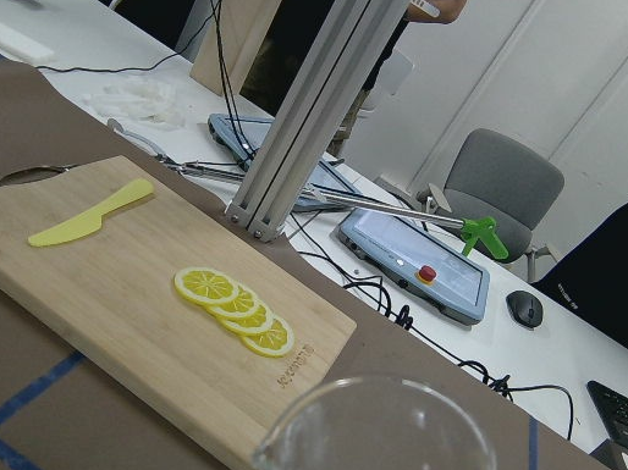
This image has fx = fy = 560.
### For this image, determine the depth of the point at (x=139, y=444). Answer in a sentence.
I'd say 38.8 cm.

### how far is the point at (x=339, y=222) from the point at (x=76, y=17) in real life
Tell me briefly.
Straight line: 77.0 cm.

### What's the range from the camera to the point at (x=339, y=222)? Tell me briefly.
Approximately 107.4 cm.

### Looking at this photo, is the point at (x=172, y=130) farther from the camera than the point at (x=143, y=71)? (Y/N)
N.

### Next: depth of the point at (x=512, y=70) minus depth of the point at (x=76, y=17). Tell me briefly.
101.1 cm farther.

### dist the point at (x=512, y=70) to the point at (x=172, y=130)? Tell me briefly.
About 170.2 cm, straight-line.

